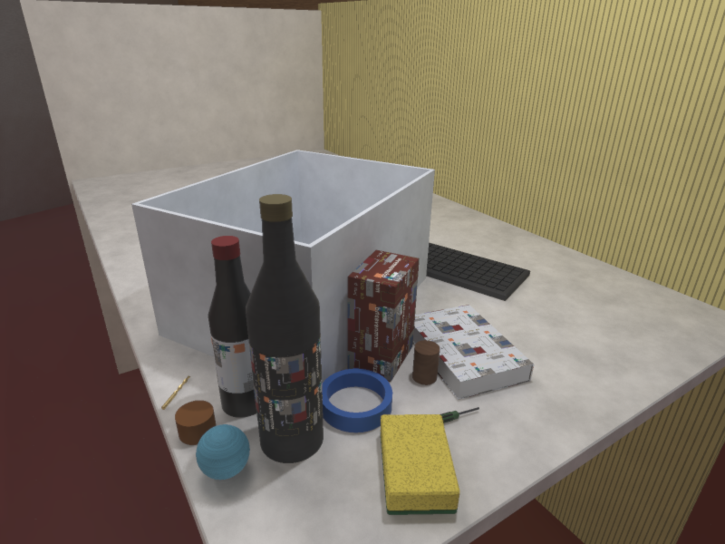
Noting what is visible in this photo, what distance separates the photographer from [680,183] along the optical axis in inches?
34.74

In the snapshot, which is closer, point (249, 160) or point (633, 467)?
point (633, 467)

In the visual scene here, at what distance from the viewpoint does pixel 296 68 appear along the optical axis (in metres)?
1.80

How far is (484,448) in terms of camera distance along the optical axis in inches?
22.61

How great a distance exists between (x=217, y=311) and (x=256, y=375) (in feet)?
0.31

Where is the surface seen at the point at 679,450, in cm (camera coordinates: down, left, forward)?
(37.0, -65.7, 100.2)

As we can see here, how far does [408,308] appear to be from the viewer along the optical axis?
2.253 ft

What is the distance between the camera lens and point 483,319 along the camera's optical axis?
77.3 centimetres

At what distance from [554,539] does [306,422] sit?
1.10 m

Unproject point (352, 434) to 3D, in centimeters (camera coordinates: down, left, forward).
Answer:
(19.9, 1.3, 59.1)

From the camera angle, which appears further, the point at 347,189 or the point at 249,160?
the point at 249,160

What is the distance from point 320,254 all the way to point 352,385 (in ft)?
0.67

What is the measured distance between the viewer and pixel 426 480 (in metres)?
0.49

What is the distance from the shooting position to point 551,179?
110.9cm

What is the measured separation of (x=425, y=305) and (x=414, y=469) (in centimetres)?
39.9

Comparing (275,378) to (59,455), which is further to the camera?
(59,455)

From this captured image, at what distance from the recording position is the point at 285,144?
6.192ft
